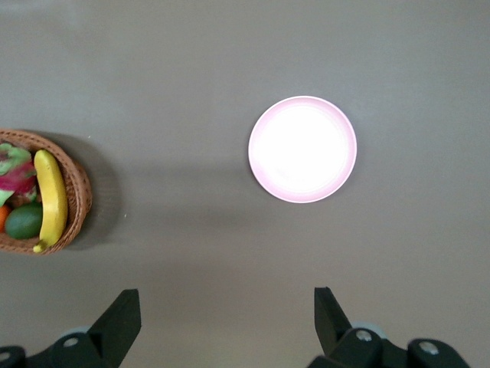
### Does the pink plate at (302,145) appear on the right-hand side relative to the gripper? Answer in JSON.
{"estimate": true}

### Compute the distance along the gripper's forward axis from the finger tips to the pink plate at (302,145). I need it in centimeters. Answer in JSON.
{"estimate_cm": 40.7}

